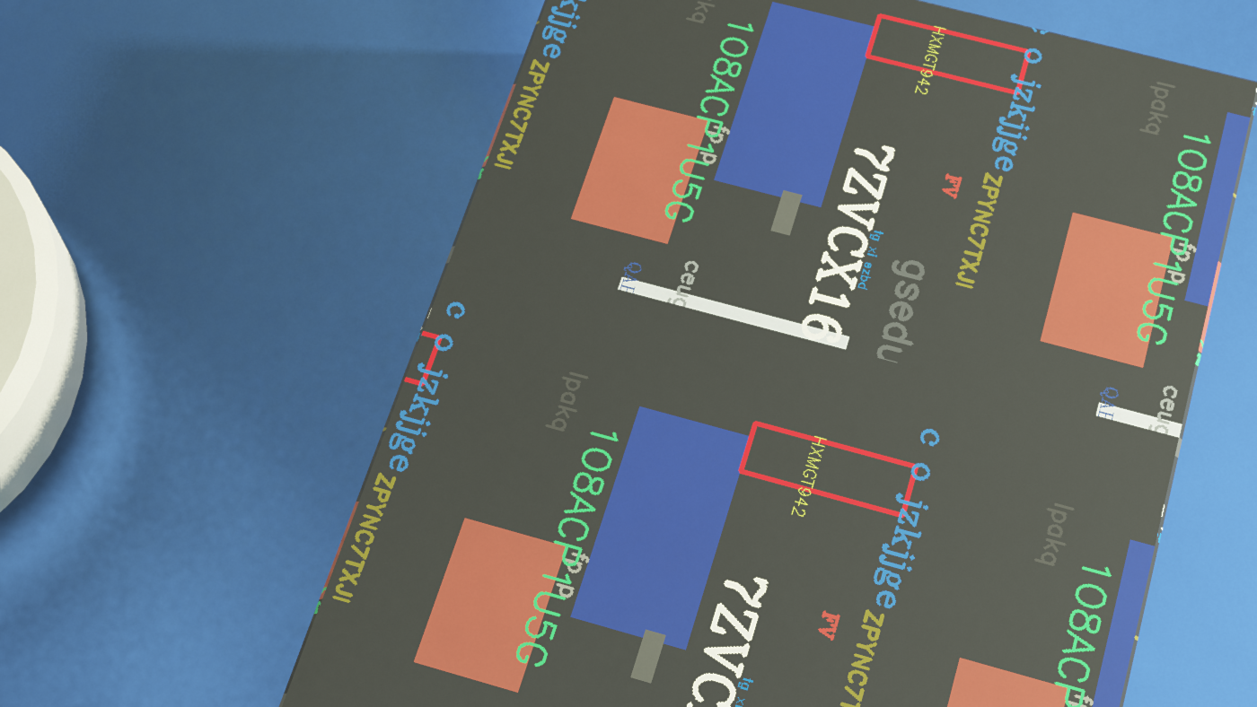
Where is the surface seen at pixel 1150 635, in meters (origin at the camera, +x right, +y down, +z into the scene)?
(0.118, 0.064, 0.507)

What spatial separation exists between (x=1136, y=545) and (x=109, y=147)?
274mm

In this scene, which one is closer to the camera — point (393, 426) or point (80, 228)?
point (393, 426)

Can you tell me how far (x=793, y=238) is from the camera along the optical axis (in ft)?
1.581

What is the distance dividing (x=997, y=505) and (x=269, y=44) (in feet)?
0.767

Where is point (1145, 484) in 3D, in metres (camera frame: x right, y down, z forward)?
(0.105, 0.027, 0.457)

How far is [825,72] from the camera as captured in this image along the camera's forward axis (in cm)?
49.8

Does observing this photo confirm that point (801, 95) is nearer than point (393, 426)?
No

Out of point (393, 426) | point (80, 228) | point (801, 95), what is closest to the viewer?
point (393, 426)

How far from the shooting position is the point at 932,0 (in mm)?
577

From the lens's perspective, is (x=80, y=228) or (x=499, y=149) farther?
(x=80, y=228)

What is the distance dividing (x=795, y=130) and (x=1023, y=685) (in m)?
0.132

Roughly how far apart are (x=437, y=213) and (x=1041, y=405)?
0.167 metres

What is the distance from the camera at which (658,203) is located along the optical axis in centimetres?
48.6

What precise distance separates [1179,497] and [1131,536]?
2.86 inches

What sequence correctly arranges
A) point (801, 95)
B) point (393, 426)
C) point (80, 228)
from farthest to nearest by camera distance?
point (80, 228) → point (801, 95) → point (393, 426)

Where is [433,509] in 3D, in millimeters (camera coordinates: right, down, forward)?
(-40, 32, 458)

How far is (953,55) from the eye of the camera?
49.9 centimetres

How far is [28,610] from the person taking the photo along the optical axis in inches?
20.30

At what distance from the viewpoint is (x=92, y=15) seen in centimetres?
58.2

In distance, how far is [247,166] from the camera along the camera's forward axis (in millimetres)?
562

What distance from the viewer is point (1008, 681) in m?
0.441

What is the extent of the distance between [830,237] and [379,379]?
121 millimetres
